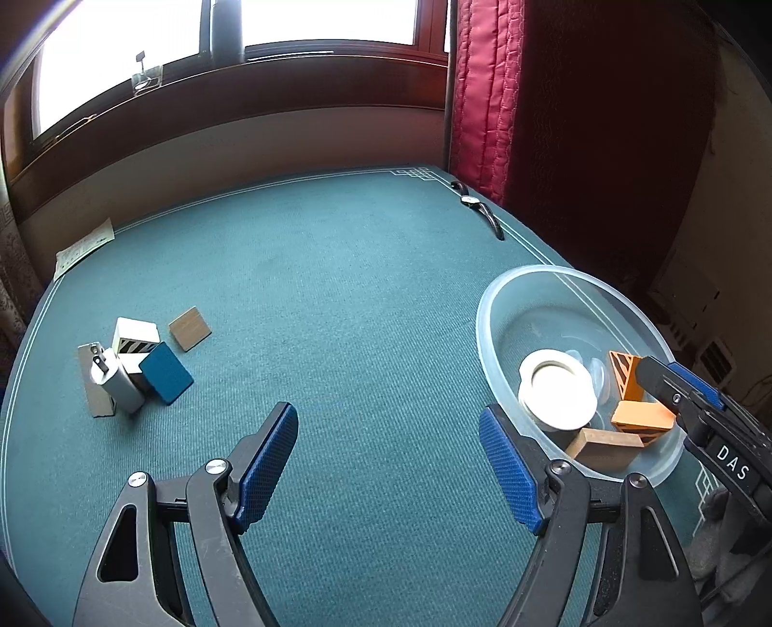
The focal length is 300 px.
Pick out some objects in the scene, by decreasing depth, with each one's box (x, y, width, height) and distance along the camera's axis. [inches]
1. clear plastic bowl: [476, 265, 209, 221]; 10.4 in
2. brown wooden block: [169, 307, 42, 45]; 8.1 in
3. orange block: [609, 351, 35, 50]; 8.1 in
4. white round lid: [519, 349, 78, 82]; 7.2 in
5. blue block: [139, 342, 54, 63]; 6.7 in
6. brown wooden block: [565, 428, 79, 44]; 5.7 in

